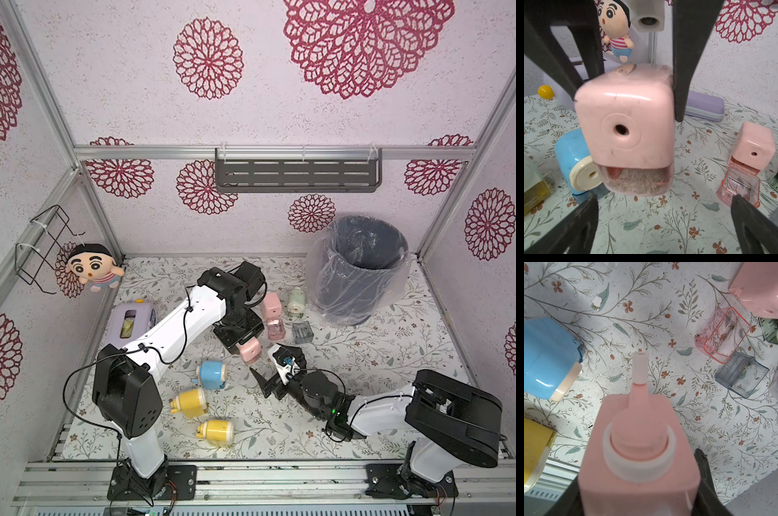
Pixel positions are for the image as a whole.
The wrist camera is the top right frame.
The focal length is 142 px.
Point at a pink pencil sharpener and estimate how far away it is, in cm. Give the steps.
Position in the image: (624, 123)
Edges: (582, 132), (674, 128)
Size in pixels = √((674 - 582)² + (132 - 128)²) = 92 px
Physical size ≈ 5.1 cm
Depth = focal length × physical size / size in pixels = 142 × 5.1 / 92 = 7.9 cm
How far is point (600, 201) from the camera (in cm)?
21.2
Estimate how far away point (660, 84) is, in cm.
7.1
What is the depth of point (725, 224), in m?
0.208
